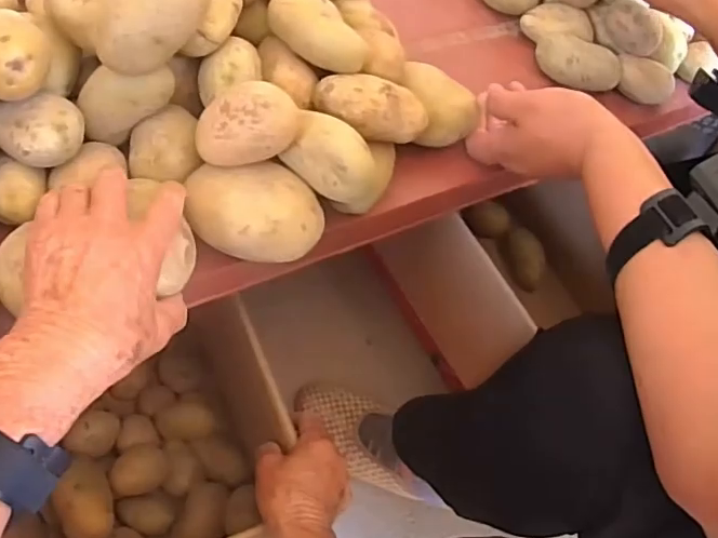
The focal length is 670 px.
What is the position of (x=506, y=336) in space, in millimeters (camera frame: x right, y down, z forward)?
(154, 69, 677)

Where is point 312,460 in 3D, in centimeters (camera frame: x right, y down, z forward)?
(-3.3, 15.0, 50.6)

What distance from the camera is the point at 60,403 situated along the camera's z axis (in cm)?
28.6

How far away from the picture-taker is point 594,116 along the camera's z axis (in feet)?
1.405

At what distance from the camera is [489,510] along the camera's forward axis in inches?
20.18

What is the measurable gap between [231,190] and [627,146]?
0.855 ft

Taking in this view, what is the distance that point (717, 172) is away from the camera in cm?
38.9

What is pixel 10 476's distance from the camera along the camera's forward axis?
0.850ft

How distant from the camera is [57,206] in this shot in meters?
0.353

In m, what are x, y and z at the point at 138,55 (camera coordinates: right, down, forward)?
(-0.125, -0.126, 0.360)

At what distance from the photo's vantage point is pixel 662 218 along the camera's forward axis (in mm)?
376

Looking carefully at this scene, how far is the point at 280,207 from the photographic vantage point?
0.406 metres

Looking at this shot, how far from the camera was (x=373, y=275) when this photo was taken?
0.958 meters
